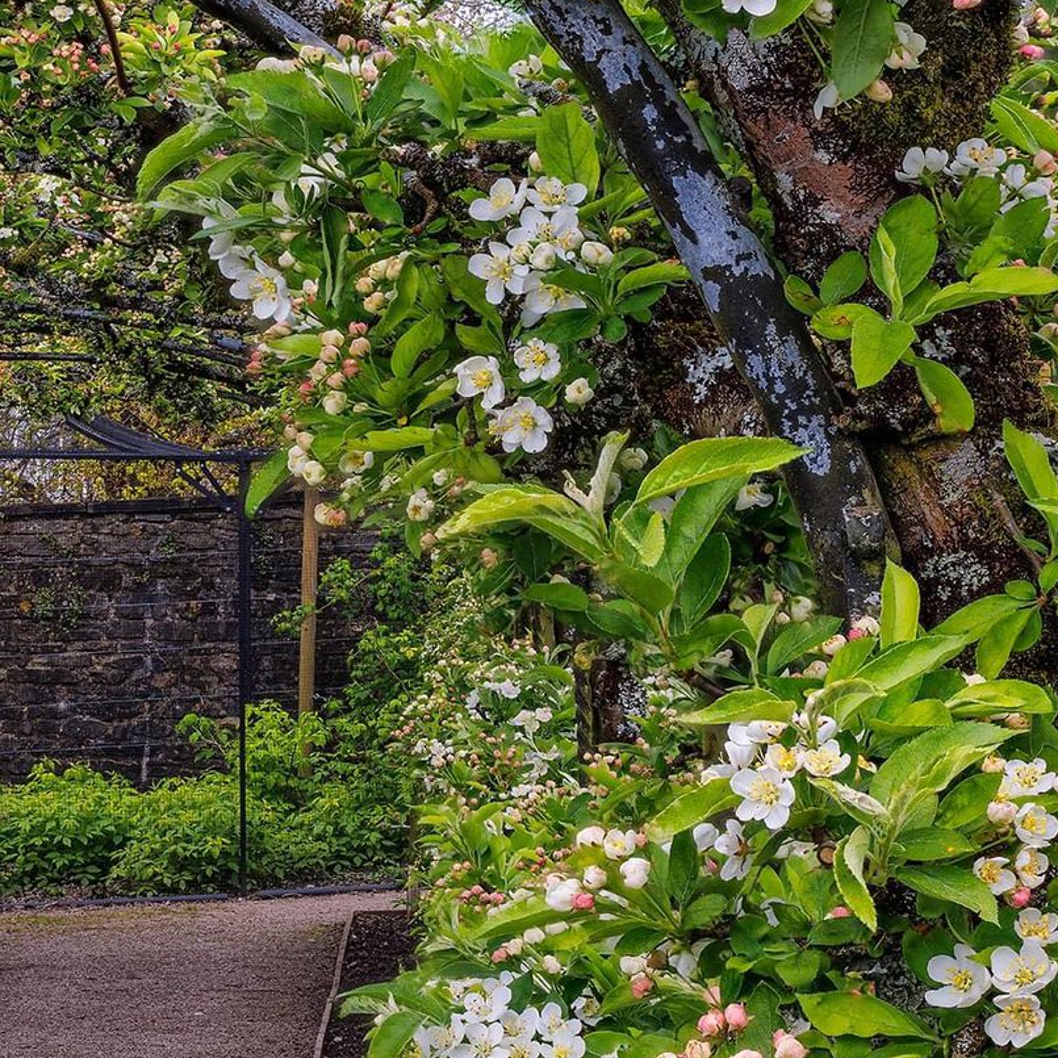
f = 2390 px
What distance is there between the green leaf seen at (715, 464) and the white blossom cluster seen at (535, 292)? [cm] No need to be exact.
Somewhere around 28 centimetres.

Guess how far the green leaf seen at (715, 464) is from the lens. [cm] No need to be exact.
Its depth is about 123 centimetres.

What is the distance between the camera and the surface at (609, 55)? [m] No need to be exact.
Estimated at 1.42 metres.

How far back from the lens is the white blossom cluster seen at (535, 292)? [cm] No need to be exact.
Around 146 centimetres.

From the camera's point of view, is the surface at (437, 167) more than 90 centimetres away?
yes

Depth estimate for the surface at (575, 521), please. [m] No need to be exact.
Maybe 1.24 metres.

